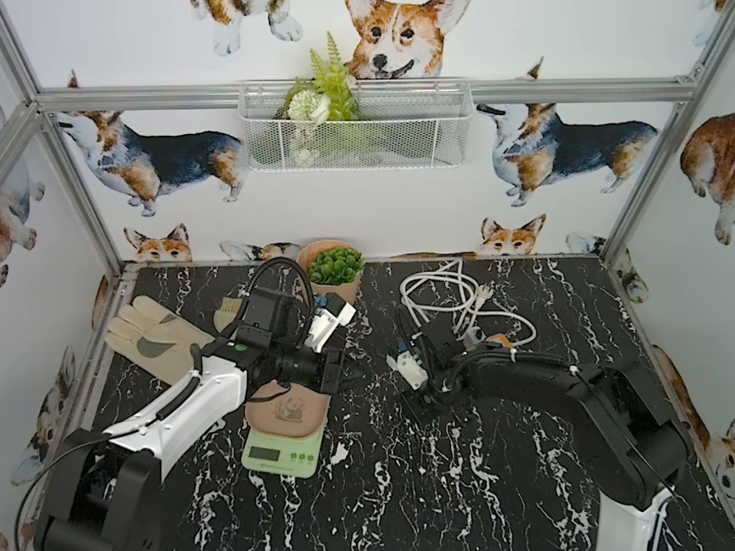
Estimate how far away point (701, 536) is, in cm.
83.7
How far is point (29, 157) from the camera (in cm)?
91.8
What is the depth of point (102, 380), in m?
1.053
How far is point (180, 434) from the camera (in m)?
0.525
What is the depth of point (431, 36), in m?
0.891
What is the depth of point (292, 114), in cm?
87.0
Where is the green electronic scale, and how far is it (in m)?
(262, 453), 0.920 m
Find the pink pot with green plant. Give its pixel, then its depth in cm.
(331, 266), 104.4 cm
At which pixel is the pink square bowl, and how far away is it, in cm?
(281, 409), 95.2 cm
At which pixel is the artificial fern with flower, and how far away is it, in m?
(327, 96), 0.834 m
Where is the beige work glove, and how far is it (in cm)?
(149, 335), 109.0 cm
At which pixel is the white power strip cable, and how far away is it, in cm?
(447, 299), 117.3 cm
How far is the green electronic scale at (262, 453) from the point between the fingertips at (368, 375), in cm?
25.5
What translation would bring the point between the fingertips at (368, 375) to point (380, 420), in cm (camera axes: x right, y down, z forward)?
2.9, 10.4, 15.3
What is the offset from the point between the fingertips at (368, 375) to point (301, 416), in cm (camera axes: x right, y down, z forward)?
-11.5, 9.1, 12.4
